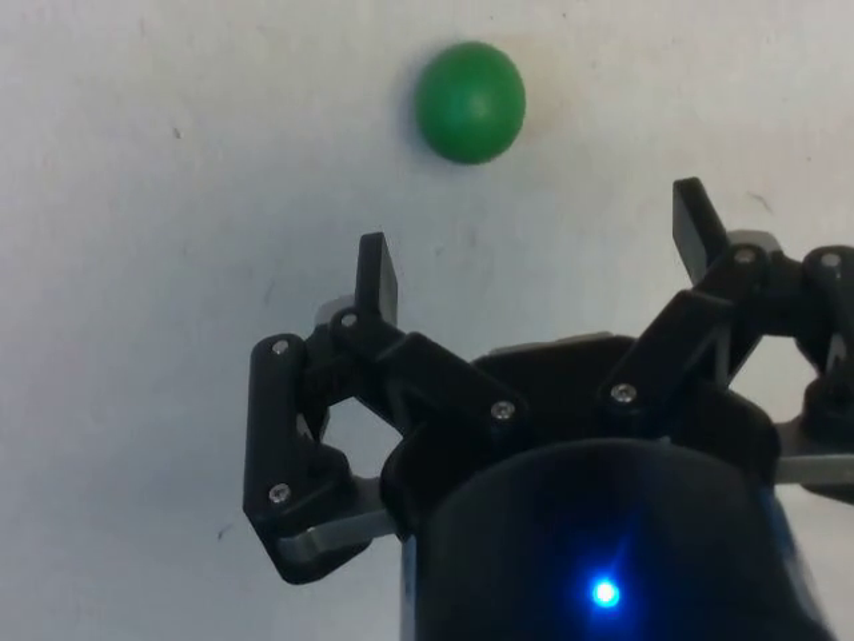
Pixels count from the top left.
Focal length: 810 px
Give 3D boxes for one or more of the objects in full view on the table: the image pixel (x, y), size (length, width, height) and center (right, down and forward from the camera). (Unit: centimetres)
- green ball: [470, 102], [4.0, 3.8, 4.0], [1.6, -8.7, 31.3] cm

